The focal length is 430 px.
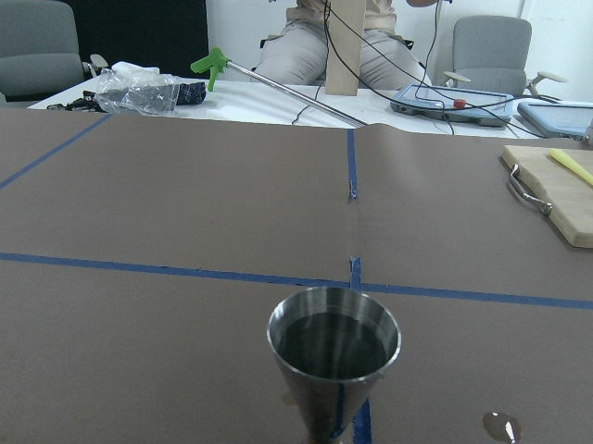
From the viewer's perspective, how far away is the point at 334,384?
15.0 centimetres

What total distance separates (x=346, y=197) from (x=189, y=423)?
311 millimetres

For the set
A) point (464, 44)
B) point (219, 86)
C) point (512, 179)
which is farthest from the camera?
point (464, 44)

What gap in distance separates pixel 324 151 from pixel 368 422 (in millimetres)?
426

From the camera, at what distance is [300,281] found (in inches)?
14.26

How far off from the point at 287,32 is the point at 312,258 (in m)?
1.36

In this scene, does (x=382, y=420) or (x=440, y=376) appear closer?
(x=382, y=420)

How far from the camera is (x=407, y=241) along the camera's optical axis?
1.375 feet

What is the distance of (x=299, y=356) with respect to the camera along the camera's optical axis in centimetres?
18.2

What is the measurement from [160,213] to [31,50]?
2.16 meters

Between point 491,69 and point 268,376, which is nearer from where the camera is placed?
point 268,376

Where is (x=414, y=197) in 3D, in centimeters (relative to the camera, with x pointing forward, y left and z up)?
(50.0, -13.6, 3.1)

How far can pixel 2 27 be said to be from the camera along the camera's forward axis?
6.462ft

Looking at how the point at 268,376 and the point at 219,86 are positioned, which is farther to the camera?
the point at 219,86

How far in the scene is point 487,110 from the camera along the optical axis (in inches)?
41.62

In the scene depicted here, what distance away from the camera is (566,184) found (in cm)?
50.2

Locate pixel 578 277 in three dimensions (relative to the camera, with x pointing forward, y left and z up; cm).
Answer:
(37.9, -24.8, -4.6)

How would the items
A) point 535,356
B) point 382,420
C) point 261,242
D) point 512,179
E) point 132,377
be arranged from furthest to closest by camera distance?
point 512,179 > point 261,242 > point 535,356 > point 132,377 > point 382,420

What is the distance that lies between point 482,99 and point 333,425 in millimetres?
1156

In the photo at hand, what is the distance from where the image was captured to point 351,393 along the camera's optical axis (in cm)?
15.6

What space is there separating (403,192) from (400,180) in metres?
0.04

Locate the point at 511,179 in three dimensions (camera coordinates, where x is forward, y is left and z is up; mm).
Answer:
(529, -264, 55)

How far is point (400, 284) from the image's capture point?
36.3 centimetres
